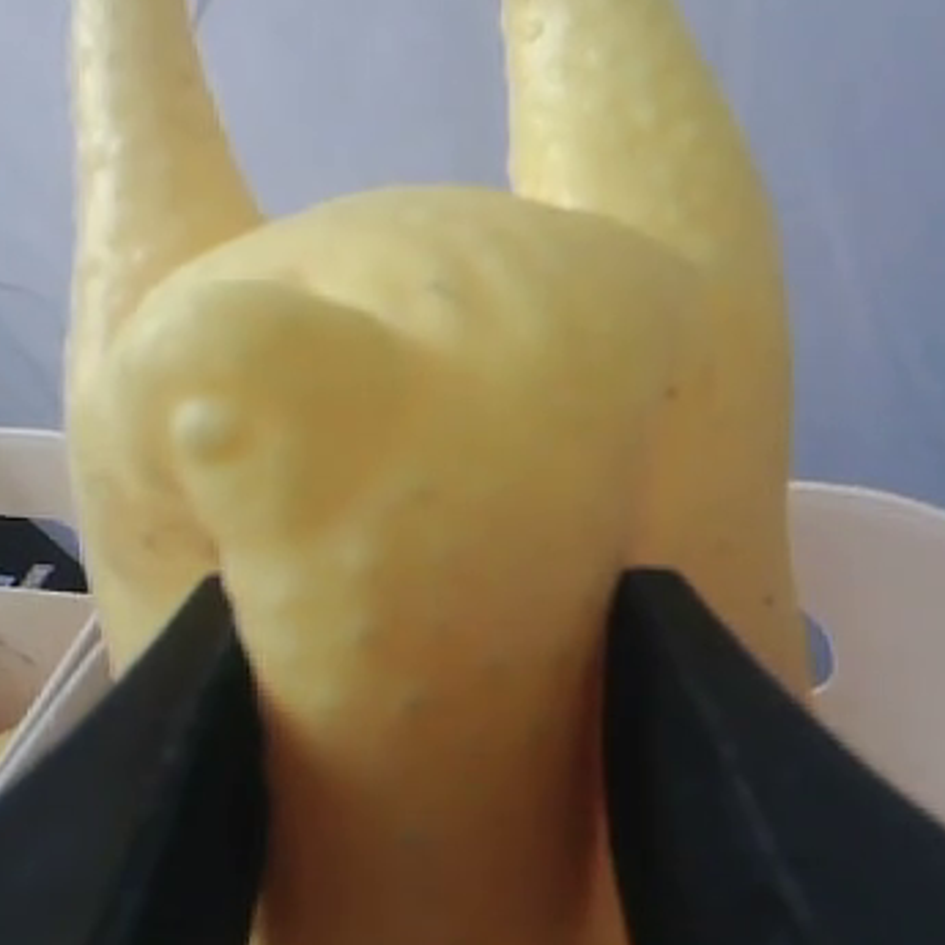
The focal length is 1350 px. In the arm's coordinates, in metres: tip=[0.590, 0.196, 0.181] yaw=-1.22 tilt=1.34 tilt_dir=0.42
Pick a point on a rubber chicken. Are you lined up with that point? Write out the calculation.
Rubber chicken: at (417, 409)
Spot straight below the gripper: (433, 668)
Error right in the picture ≈ 0.006 m
Error up in the picture ≈ 0.001 m
Picture right, in the arm's axes = (cos(yaw), sin(yaw)) = (cos(-1.22), sin(-1.22)) = (0.344, -0.939)
Picture up, in the arm's axes = (-sin(yaw), cos(yaw)) = (0.939, 0.344)
Move = error right * picture right + error up * picture up = 0.006 * (0.344, -0.939) + 0.001 * (0.939, 0.344) = (0.003, -0.005) m
New position = tip + move = (0.590, 0.196) + (0.003, -0.005) = (0.593, 0.191) m
Distance to move = sqrt(0.003^2 + (-0.005)^2) = 0.006 m
Lined up (within 0.02 m)? 0.006 < 0.02, so yes
